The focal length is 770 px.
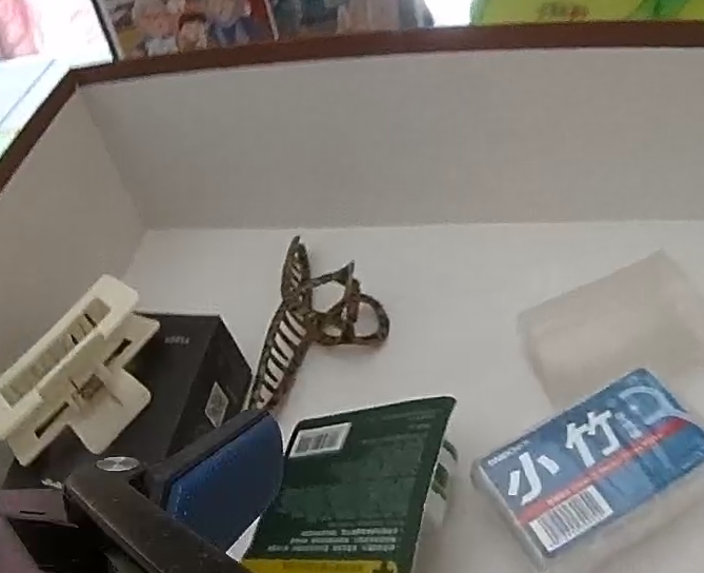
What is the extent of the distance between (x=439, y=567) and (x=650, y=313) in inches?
5.47

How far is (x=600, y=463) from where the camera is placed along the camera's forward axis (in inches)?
10.51

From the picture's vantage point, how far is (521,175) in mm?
372

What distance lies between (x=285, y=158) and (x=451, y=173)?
0.086 meters

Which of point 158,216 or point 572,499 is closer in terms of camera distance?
point 572,499

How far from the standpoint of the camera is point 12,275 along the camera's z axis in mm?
354

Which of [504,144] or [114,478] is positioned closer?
[114,478]

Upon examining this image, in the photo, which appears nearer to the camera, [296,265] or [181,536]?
[181,536]

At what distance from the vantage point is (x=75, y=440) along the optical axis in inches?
12.29

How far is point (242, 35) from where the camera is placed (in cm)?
51.2

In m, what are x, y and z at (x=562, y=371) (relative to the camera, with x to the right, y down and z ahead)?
(0.086, 0.036, 0.318)

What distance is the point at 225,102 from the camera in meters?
0.382

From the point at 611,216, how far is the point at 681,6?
0.557ft

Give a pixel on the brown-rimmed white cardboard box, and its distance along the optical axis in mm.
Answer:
(427,133), 366 mm

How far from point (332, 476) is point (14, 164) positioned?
0.685 feet

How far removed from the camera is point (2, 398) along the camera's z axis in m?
0.304

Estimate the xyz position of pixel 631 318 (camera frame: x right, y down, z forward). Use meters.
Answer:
(0.118, 0.015, 0.320)

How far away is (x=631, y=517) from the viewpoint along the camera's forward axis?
255 mm
